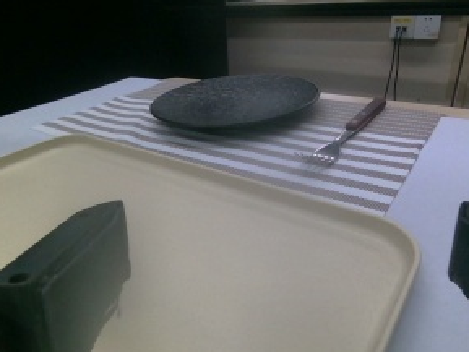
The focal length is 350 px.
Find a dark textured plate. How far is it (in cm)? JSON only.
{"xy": [240, 99], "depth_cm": 46.6}
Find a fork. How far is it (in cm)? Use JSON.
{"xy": [327, 154], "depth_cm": 32.3}
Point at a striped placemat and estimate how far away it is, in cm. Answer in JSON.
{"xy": [252, 151], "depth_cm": 34.2}
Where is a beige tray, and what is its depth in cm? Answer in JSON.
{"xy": [266, 287], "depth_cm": 18.7}
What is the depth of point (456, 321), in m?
0.162
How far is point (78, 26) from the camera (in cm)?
84.8
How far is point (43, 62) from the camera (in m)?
0.794
